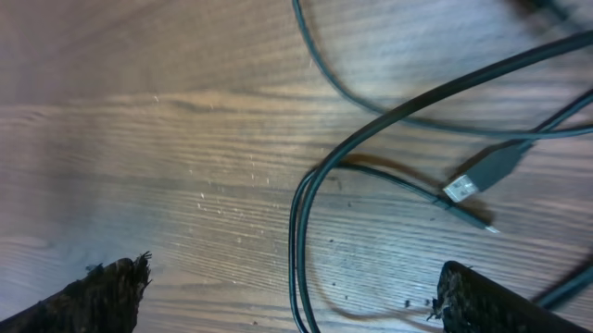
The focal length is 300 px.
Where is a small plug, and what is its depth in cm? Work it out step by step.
Pixel: (488, 166)
Opposite edges: (478, 154), (497, 182)
Size in the image = sqrt((497 - 478)^2 + (182 - 154)^2) = 34 px
True size: about 1.8 cm
Distance from the camera = focal length * true size / size in the image = 300 * 1.8 / 34 = 15.9 cm
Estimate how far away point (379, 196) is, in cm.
19.5
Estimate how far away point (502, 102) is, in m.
0.158
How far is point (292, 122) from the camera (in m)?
0.206
